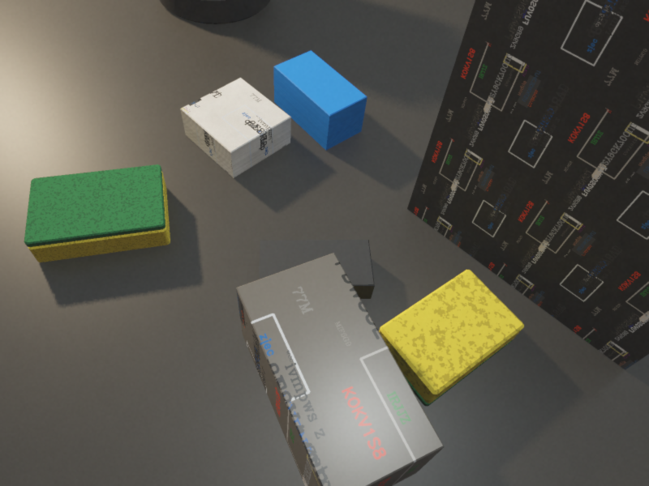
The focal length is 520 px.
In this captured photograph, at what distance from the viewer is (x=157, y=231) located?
40.9 centimetres

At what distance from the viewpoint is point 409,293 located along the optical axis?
41.8 centimetres

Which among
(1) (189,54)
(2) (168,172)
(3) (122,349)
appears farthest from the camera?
(1) (189,54)

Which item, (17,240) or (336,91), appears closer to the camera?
(17,240)

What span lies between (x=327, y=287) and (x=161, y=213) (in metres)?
0.161

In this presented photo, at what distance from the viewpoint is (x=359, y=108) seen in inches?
19.25

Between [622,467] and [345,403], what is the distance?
21.0cm

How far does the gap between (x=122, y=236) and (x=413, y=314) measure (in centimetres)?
23.1

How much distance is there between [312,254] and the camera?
0.406 metres

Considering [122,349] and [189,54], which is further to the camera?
[189,54]

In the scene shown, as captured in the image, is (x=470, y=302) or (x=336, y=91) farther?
(x=336, y=91)

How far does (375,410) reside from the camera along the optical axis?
29.0 centimetres

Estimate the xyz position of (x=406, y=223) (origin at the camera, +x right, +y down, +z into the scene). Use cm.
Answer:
(7.3, -1.7, 45.8)

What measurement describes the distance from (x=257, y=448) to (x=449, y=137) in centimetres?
25.6

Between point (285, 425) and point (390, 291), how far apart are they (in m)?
0.143

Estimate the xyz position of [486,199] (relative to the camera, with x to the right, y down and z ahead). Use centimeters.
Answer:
(12.2, -3.3, 39.1)

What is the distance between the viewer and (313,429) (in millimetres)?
281

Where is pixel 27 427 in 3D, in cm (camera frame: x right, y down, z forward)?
(-19.5, 12.1, 33.9)

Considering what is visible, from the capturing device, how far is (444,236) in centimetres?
45.1

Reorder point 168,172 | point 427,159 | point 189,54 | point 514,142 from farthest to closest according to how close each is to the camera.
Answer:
point 189,54
point 168,172
point 427,159
point 514,142

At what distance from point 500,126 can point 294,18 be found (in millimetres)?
374

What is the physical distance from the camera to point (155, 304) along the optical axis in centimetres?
39.6

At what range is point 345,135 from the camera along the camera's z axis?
0.506 metres
